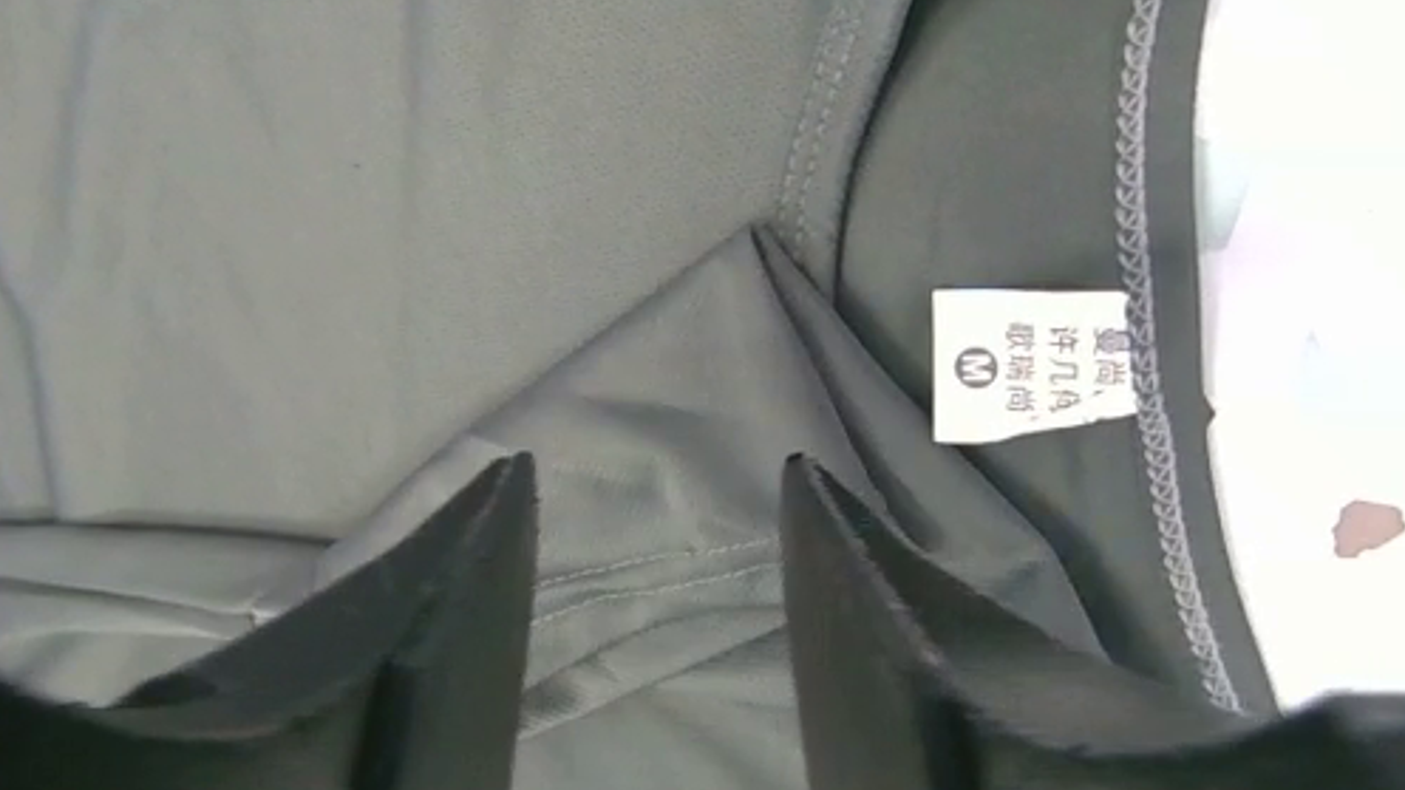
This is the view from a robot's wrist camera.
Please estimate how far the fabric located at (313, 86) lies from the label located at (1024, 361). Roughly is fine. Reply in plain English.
In the real scene, the fabric located at (313, 86) and the label located at (1024, 361) are separated by 6 in, point to point.

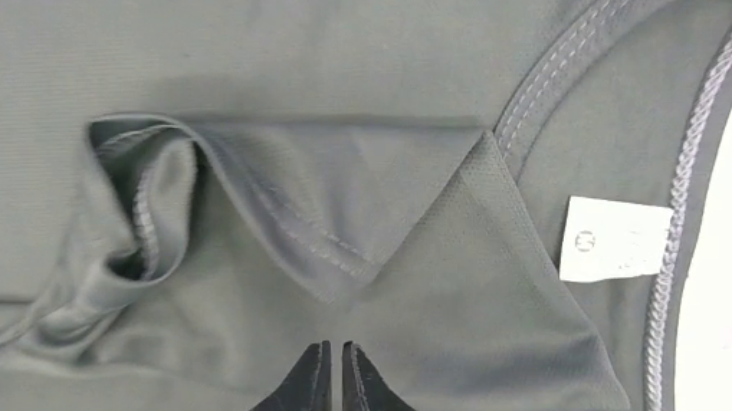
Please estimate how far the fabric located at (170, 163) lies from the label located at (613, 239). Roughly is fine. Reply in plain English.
In the real scene, the fabric located at (170, 163) and the label located at (613, 239) are separated by 5 in, point to point.

